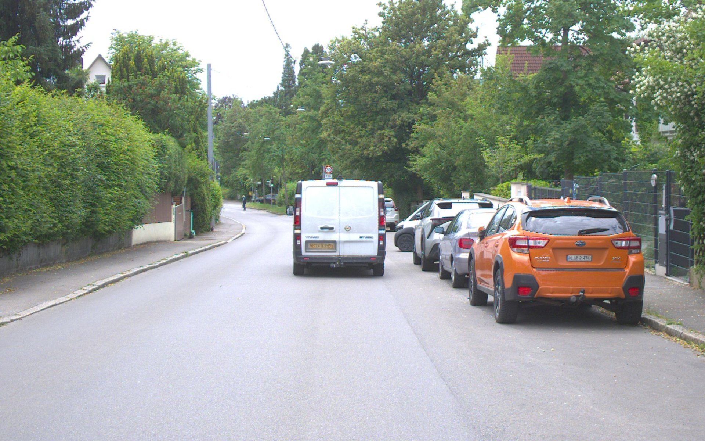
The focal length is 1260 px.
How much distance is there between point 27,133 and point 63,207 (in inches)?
138

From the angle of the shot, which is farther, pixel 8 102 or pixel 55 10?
pixel 55 10

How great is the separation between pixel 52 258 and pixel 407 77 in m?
48.6

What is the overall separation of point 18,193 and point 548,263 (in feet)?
31.9

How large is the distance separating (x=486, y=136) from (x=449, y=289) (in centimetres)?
3609

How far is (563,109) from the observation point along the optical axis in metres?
41.4

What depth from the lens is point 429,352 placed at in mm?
12854

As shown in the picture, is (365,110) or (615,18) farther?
(365,110)

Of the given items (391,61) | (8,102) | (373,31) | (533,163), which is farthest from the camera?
(373,31)

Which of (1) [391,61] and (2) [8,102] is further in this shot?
(1) [391,61]

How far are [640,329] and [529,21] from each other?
29.3 meters

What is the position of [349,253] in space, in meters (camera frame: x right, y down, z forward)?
(-0.01, 0.71, 24.23)

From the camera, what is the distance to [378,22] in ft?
249

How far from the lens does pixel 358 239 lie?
79.5ft

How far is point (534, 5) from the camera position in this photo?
4411 centimetres

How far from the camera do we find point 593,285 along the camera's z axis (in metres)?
15.1

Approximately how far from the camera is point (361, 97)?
7646 centimetres

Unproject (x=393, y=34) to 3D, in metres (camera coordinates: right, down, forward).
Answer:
(2.57, -10.76, 75.02)

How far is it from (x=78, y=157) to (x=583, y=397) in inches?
677

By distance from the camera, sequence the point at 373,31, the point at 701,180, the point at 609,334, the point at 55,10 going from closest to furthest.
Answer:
1. the point at 609,334
2. the point at 701,180
3. the point at 55,10
4. the point at 373,31

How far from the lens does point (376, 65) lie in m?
73.6

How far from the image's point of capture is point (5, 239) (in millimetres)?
20233

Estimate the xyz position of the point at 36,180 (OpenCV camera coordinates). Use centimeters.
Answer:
(-546, -61, 2186)
